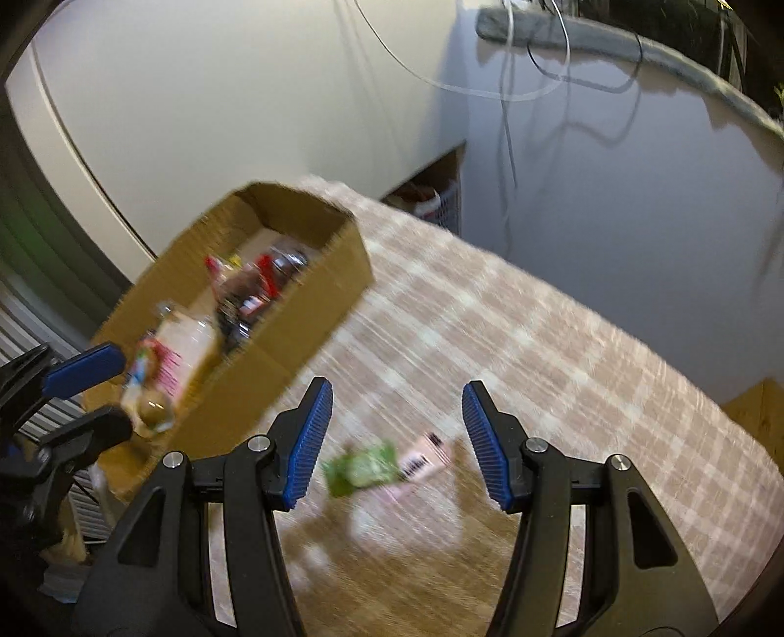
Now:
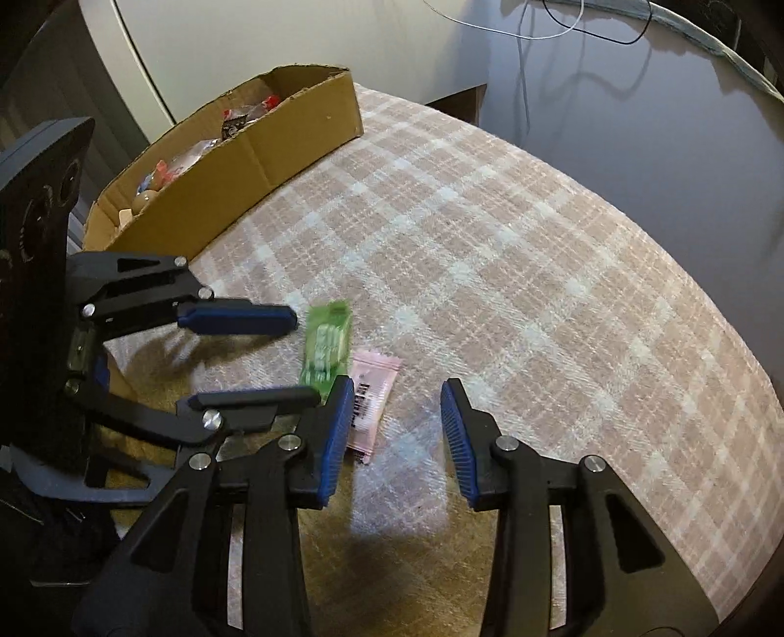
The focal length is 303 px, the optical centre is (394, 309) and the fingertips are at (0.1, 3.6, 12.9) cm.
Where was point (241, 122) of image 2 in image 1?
[240, 304]
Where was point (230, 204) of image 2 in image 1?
[252, 405]
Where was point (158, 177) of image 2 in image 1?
[155, 361]
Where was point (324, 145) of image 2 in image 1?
[337, 313]
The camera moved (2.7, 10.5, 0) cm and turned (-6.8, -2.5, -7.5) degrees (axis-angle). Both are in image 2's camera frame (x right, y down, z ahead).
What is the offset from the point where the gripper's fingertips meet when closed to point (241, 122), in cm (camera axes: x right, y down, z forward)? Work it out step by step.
In image 1: (240, 304)
Lens distortion: too large to triangulate
Depth ≈ 18.6 cm
Right of the camera ≈ -12.3 cm
Down from the camera ≈ -15.0 cm
From the fingertips = (right, down, depth) - fingertips = (-12.3, -15.0, 18.6) - (0.1, 3.6, 12.9) = (-12.4, -18.6, 5.7) cm
Is that point where the fingertips would close? no
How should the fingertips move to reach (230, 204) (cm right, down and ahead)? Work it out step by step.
In image 1: (252, 405)
Lens distortion: too large to triangulate
Depth ≈ 18.5 cm
Right of the camera ≈ -11.8 cm
Down from the camera ≈ -7.6 cm
From the fingertips = (right, down, depth) - fingertips = (-11.8, -7.6, 18.5) - (0.1, 3.6, 12.9) = (-11.9, -11.2, 5.6) cm
Is that point where the fingertips would close? no
